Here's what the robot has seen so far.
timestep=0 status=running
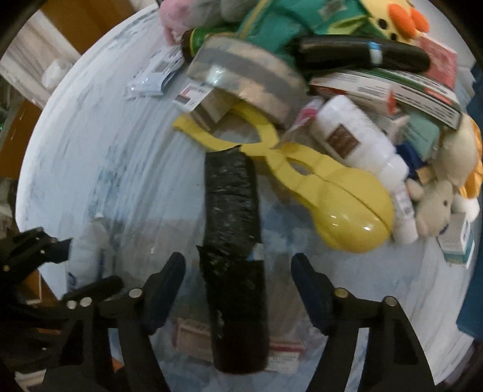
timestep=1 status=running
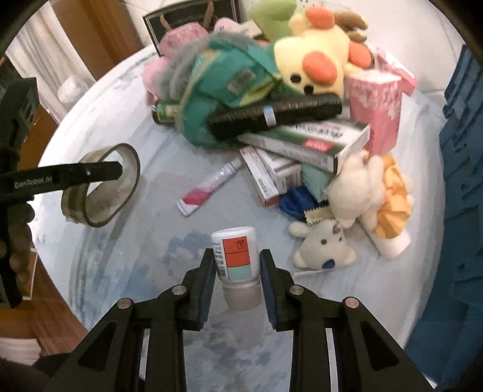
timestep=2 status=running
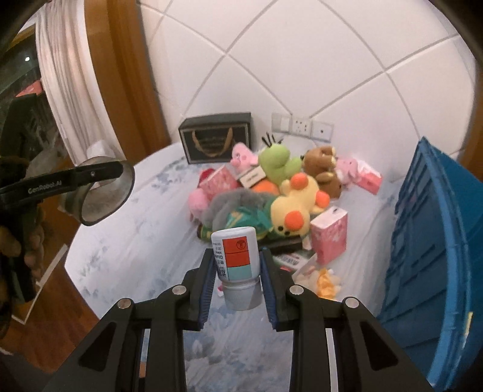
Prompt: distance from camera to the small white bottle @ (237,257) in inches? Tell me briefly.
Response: Roughly 4.0 in from the viewpoint.

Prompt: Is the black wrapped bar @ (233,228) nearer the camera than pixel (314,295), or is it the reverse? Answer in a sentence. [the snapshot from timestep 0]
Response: It's pixel (314,295).

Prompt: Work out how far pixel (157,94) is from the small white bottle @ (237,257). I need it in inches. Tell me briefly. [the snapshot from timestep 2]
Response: Roughly 35.3 in in a straight line.

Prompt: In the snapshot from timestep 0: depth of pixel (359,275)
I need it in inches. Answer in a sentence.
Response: The depth is 4.6 in.

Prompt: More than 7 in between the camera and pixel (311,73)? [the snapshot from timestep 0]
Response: No

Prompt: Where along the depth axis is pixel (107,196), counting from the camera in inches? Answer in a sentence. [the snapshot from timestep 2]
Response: It's about 7.6 in away.

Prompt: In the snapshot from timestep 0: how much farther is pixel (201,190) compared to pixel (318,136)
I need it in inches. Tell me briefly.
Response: 0.8 in farther.

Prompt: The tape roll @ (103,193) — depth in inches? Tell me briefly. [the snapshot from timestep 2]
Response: Roughly 7.5 in.

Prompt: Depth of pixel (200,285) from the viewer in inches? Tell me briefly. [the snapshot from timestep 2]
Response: Estimated at 3.2 in.

